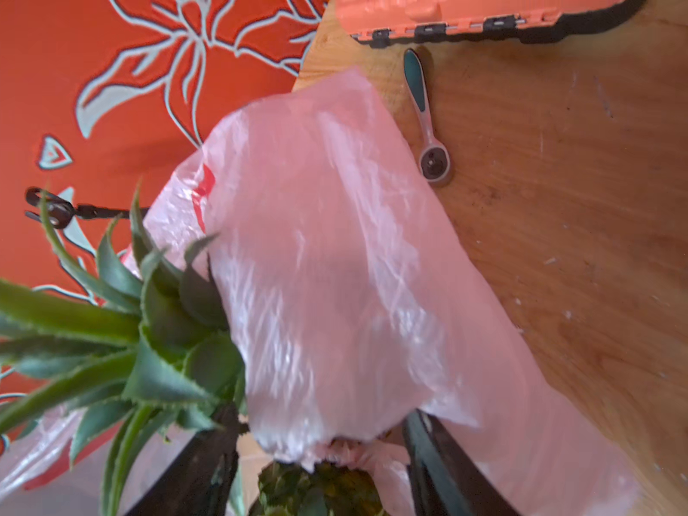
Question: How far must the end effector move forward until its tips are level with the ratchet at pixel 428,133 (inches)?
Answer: Roughly 8.8 in ahead of the tips.

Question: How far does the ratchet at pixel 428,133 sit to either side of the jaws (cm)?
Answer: Something like 9.6 cm right.

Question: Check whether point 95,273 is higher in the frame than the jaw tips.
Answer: Yes.

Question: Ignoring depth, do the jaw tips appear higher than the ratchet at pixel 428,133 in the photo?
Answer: No.

